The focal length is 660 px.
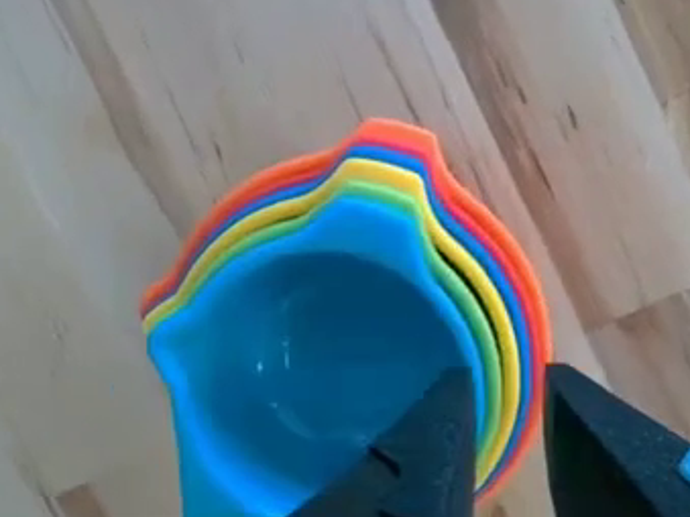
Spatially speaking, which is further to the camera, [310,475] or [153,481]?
[153,481]

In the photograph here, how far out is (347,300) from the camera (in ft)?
0.444

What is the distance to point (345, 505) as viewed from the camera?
61 mm

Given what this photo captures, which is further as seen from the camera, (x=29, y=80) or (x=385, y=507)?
(x=29, y=80)

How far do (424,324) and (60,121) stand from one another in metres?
0.141

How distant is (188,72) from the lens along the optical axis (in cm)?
20.2

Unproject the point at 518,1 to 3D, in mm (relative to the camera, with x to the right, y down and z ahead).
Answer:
(47, -70, 176)

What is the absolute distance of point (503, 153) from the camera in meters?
0.182

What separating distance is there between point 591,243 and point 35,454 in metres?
0.189

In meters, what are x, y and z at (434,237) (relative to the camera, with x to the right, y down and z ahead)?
(0.017, -0.004, 0.123)

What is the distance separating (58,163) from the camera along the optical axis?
0.705ft

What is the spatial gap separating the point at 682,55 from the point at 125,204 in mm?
166

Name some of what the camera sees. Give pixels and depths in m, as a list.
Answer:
- layered cup rims (499, 369): 0.126 m
- cyan cup (298, 379): 0.143 m

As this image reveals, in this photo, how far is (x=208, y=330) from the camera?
136 mm

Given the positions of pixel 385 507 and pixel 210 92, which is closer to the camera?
pixel 385 507

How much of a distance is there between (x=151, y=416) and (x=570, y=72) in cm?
16.4

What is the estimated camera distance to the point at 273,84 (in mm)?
196

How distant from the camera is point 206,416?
13.7 cm
